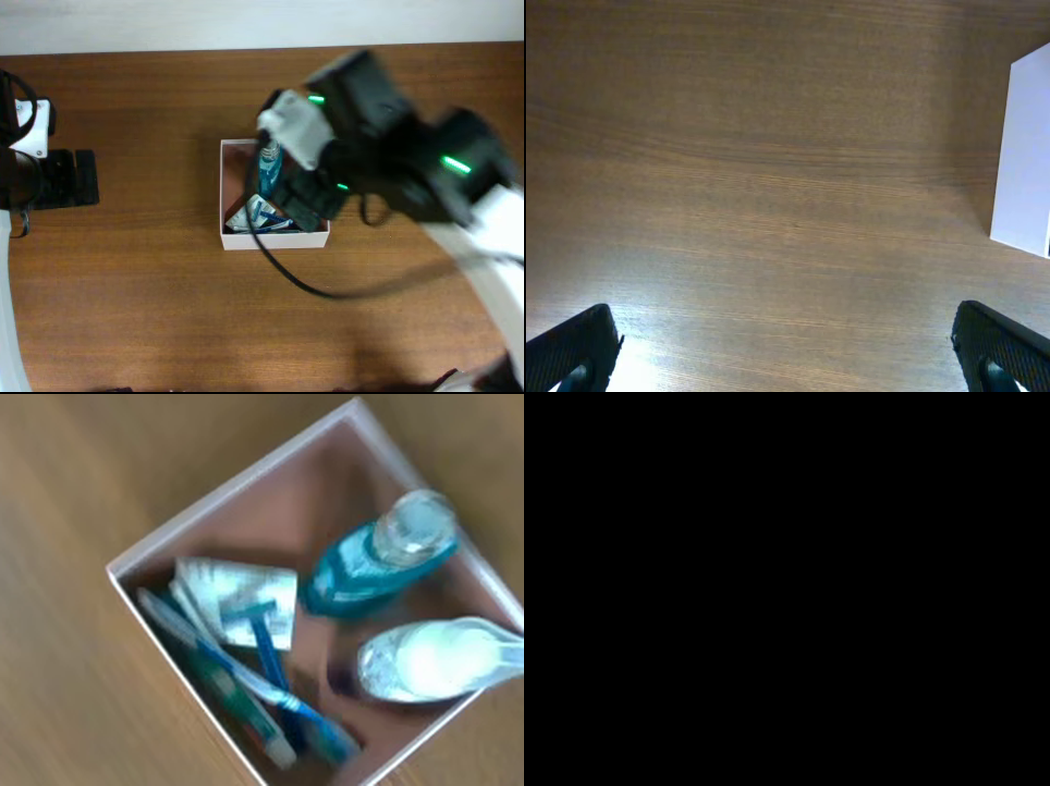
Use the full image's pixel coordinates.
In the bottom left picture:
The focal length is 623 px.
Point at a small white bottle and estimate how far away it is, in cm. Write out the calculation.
Pixel: (431, 656)
Endpoints: (448, 620), (461, 696)
Size in the image = √((461 − 448)² + (696 − 620)²) = 77 px
Real size ≈ 4.2 cm
Depth = focal length × real size ÷ size in the image = 623 × 4.2 ÷ 77 = 34.0 cm
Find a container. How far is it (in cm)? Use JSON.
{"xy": [226, 500], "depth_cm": 38.6}
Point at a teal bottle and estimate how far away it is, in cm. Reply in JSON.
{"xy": [371, 555], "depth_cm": 33.1}
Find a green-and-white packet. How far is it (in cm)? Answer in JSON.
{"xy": [236, 595], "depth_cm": 43.4}
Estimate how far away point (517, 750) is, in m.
0.460
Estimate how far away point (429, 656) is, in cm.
33.9
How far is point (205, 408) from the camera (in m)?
0.489
